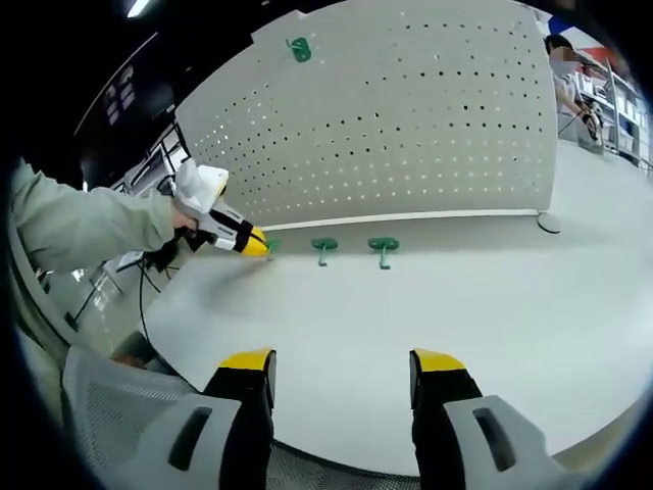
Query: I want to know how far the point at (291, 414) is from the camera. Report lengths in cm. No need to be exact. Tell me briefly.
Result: Close to 16 centimeters.
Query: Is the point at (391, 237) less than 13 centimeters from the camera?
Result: No.
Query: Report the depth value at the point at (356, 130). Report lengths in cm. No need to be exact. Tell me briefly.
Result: The point at (356, 130) sits about 28 centimeters away.
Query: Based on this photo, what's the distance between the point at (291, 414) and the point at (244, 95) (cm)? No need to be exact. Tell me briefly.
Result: Roughly 45 centimeters in a straight line.
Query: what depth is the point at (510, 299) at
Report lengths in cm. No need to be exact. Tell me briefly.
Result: It's 18 centimeters away.
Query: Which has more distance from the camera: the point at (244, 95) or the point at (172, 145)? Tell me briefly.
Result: The point at (172, 145).
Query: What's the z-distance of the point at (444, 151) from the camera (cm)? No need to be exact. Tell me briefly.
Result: The depth is 26 centimeters.
